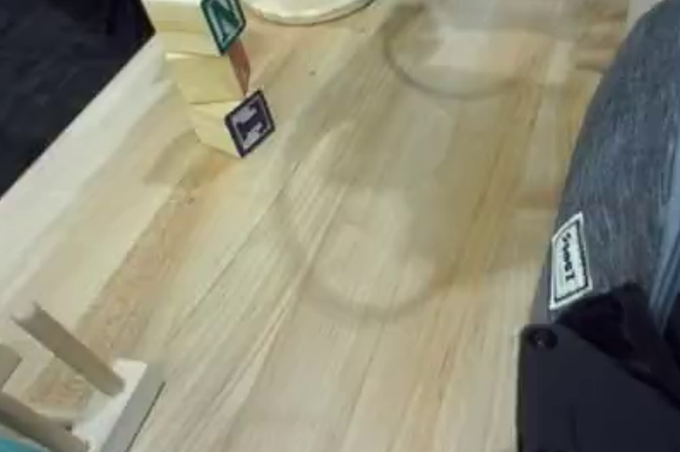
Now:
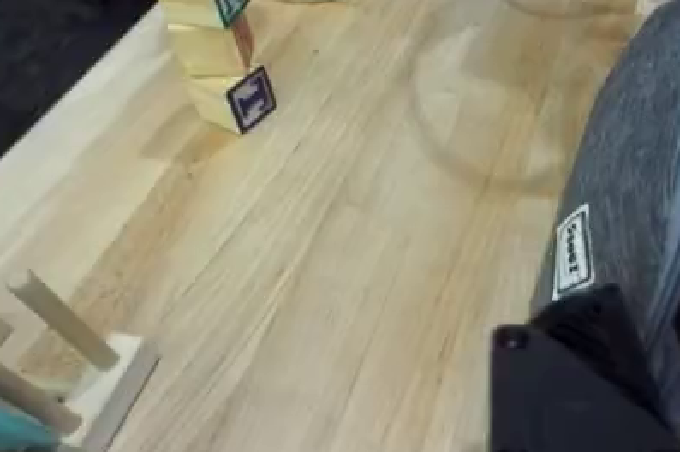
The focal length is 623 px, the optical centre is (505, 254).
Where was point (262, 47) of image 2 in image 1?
[260, 71]
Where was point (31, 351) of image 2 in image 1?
[39, 381]
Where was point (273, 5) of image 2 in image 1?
[269, 30]
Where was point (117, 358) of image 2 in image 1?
[123, 385]
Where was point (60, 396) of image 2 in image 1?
[68, 424]
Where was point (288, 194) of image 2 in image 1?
[288, 215]
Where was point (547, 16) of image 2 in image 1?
[539, 28]
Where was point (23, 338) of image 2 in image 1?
[30, 367]
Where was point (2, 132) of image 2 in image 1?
[13, 162]
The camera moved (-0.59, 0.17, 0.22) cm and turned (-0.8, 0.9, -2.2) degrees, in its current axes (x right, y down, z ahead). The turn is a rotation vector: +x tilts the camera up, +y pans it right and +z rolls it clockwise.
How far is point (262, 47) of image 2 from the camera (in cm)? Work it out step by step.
Same point in image 1: (260, 71)
Lens distortion: small
With the camera's turn undone = (260, 71) rotated by (0.8, -0.9, 2.2) degrees = (255, 51)
Disparity in x = 255 - 262 = -7 px, too small to triangulate
Depth ≈ 39.2 cm
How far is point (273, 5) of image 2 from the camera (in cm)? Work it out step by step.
Same point in image 1: (269, 30)
Lens distortion: small
With the camera's turn undone = (269, 30) rotated by (0.8, -0.9, 2.2) degrees = (266, 10)
Disparity in x = 266 - 273 = -7 px, too small to triangulate
Depth ≈ 42.1 cm
